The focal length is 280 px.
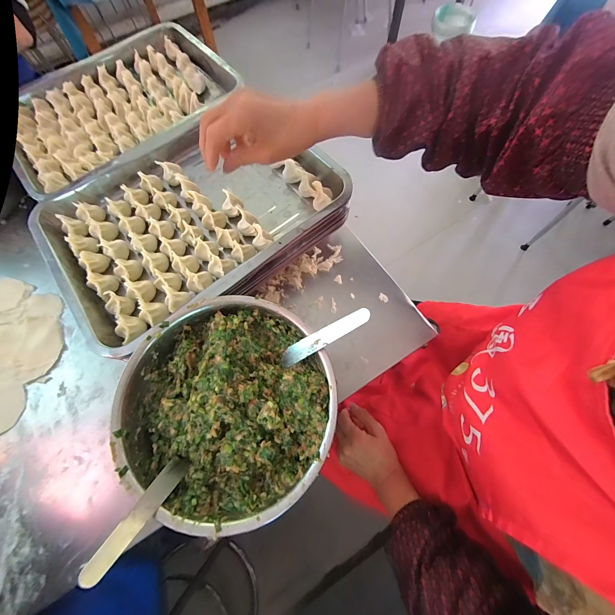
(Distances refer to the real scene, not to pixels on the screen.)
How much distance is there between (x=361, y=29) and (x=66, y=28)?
4.979 feet

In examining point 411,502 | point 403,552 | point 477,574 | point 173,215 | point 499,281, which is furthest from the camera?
point 499,281

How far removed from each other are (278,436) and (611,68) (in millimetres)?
414

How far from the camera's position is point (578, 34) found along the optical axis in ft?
0.736

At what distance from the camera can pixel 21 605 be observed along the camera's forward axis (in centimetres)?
30.8

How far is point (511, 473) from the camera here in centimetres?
20.9

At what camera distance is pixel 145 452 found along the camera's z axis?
30.3 centimetres

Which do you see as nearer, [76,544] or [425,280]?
[76,544]

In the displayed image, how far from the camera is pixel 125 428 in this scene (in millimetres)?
294

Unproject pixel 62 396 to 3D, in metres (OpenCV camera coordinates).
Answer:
(-0.337, 0.122, 0.384)

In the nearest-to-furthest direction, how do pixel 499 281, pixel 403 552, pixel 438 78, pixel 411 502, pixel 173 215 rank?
pixel 438 78
pixel 403 552
pixel 411 502
pixel 173 215
pixel 499 281

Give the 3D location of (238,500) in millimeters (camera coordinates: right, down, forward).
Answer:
(-70, 197, 285)

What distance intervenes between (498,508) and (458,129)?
0.339m

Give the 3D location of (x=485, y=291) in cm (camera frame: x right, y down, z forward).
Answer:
(90.8, -8.2, 142.6)

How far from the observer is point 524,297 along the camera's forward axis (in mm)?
1347

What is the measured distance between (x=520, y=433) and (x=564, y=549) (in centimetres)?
7.5

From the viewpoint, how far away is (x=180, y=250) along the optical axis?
38.9 centimetres

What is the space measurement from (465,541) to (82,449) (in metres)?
0.479

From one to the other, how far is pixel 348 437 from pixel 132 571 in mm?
471

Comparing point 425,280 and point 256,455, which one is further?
point 425,280

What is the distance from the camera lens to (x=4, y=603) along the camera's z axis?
310 mm

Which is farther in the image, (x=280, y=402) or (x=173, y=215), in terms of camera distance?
(x=173, y=215)

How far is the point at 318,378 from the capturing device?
0.985 ft
